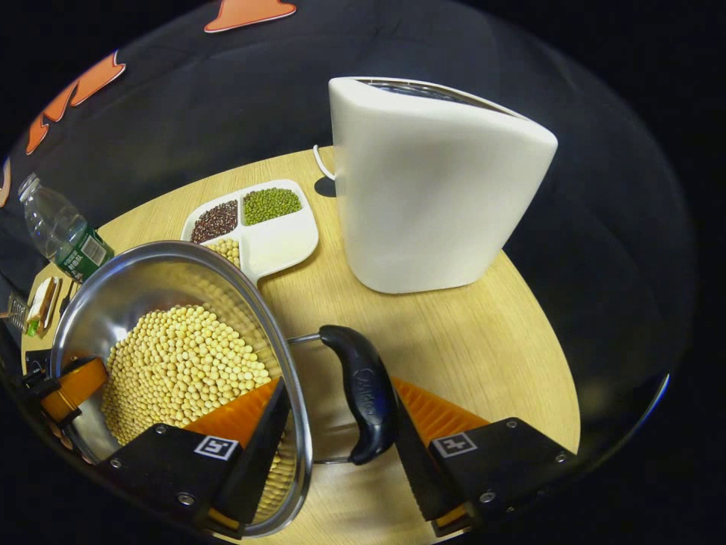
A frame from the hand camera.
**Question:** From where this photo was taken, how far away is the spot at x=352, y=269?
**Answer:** The distance between the camera and the spot at x=352, y=269 comes out to 19.6 centimeters.

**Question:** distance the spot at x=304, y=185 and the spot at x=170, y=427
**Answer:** The spot at x=170, y=427 lies at a distance from the spot at x=304, y=185 of about 33.2 centimeters.

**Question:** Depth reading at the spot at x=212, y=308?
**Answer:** The camera depth at the spot at x=212, y=308 is 17.5 centimeters.

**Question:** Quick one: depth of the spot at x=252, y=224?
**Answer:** The spot at x=252, y=224 is at a depth of 24.2 centimeters.

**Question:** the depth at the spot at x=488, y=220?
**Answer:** In this image, the depth of the spot at x=488, y=220 is roughly 13.0 centimeters.

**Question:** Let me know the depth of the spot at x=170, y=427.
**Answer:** From where the picture was taken, the spot at x=170, y=427 is about 5.3 centimeters away.

